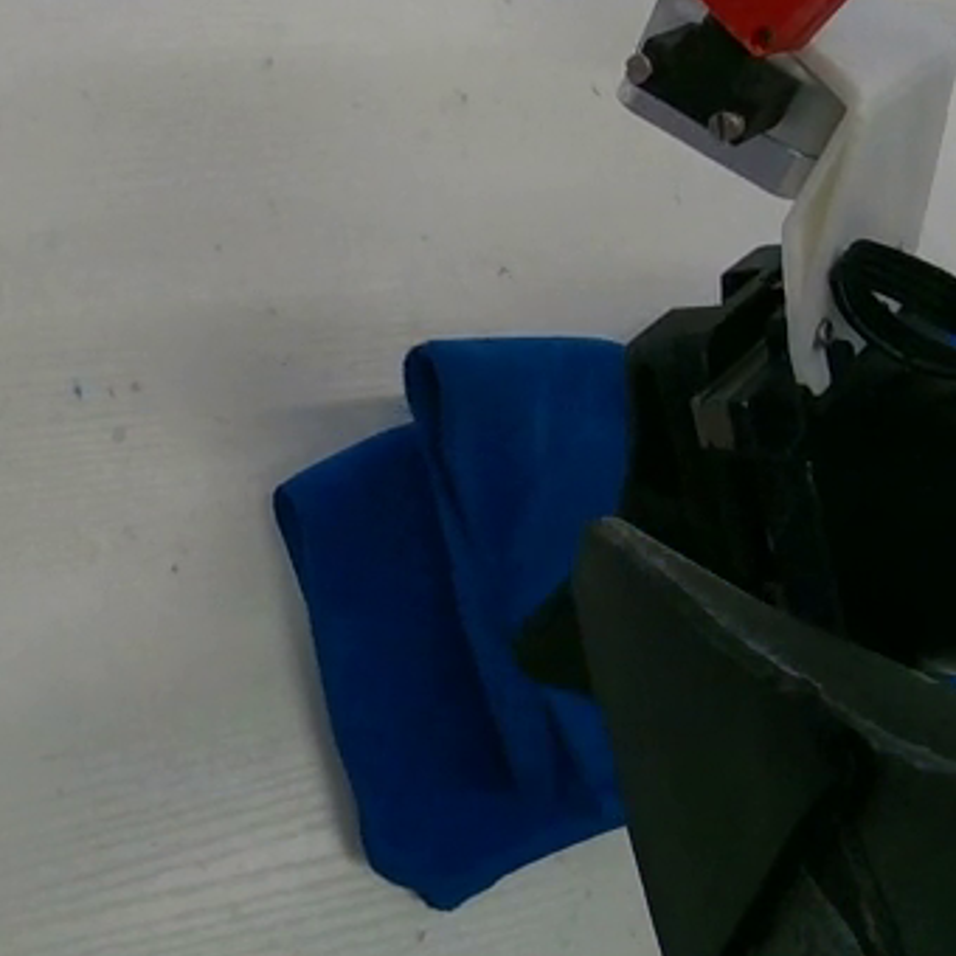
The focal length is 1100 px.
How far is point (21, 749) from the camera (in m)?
0.318
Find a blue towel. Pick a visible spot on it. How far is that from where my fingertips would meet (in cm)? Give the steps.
Where the fingertips would meet: pixel (255, 536), depth ≈ 14.8 cm
Blue towel: pixel (440, 530), depth ≈ 35.9 cm
Ahead = object depth − fingertip depth = 35.9 − 14.8 = 21.1 cm
Right of the fingertips ≈ 4.9 cm
Down from the fingertips ≈ 3.3 cm
Distance = √(ahead² + right² + down²) = √(21.1² + 4.9² + 3.3²) = 21.9 cm
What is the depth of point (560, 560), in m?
0.368
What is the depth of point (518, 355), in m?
0.371
